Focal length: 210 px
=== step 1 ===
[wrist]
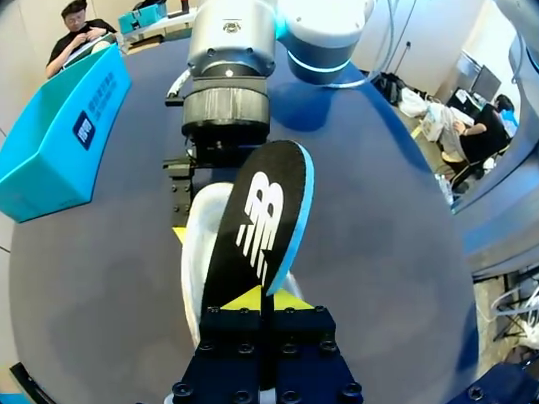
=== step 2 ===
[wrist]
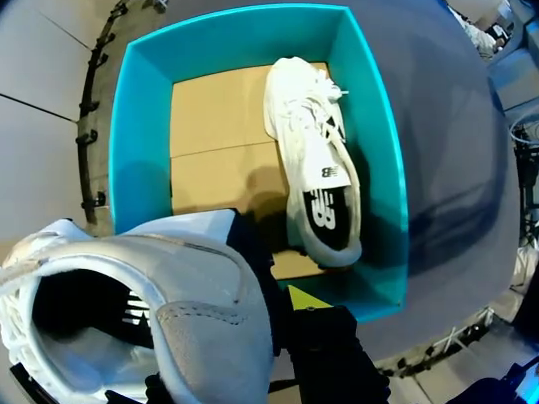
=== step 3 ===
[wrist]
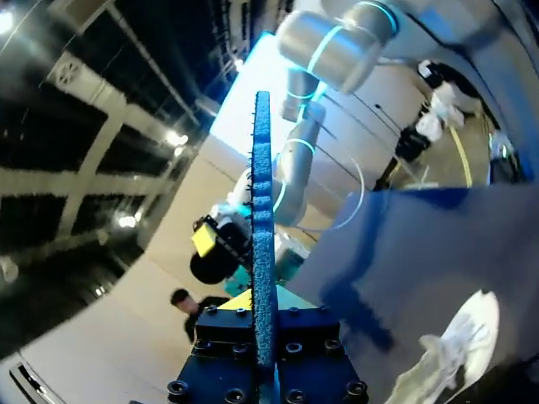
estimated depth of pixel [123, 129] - 3595 mm.
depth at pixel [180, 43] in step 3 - 3374 mm.
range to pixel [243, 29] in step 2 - 214 mm.
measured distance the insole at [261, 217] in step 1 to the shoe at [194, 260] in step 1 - 81 mm.
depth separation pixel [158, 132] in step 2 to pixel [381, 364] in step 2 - 803 mm.
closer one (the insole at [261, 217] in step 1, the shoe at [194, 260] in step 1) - The insole.
